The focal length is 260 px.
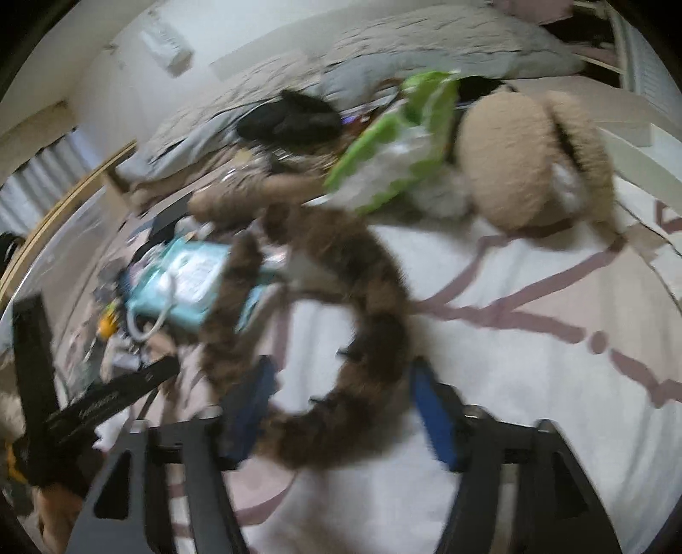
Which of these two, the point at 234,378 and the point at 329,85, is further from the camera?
the point at 329,85

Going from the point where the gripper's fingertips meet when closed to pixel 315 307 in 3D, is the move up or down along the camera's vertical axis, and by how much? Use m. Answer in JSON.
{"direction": "up", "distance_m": 0.026}

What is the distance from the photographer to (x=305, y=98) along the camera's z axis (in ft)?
0.859

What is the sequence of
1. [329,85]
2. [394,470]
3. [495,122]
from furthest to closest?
[329,85]
[495,122]
[394,470]

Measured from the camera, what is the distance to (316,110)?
0.894 feet

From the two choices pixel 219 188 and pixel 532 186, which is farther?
pixel 219 188

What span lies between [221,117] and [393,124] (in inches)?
29.34

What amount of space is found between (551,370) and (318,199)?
0.241 m

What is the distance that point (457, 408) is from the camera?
0.079 m

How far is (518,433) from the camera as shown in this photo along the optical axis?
64 mm

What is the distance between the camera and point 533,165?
10.8cm

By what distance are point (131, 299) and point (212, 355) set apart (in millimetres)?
159

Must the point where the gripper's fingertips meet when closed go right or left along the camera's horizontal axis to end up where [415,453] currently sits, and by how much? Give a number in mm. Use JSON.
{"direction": "right", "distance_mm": 32}

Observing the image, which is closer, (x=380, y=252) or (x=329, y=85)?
(x=380, y=252)

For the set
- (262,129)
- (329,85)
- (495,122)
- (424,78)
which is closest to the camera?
(495,122)

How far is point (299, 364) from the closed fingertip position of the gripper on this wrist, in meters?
0.044

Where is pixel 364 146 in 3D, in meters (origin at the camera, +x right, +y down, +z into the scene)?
(0.015, -0.107, 0.170)

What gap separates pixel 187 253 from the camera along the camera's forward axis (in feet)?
0.757

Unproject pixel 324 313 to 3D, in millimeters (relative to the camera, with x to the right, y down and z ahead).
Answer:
(-13, 14, 181)

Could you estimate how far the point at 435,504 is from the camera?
0.082m

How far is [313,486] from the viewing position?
0.105 m

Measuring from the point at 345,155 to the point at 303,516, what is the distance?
242 mm

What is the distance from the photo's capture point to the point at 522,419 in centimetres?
9.0

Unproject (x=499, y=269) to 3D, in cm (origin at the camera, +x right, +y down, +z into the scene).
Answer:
(10.1, -1.6, 14.9)

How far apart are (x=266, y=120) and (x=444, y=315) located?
0.265 m

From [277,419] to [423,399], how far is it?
0.236 ft

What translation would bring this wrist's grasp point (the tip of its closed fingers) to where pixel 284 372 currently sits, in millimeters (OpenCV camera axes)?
(-39, 14, 32)
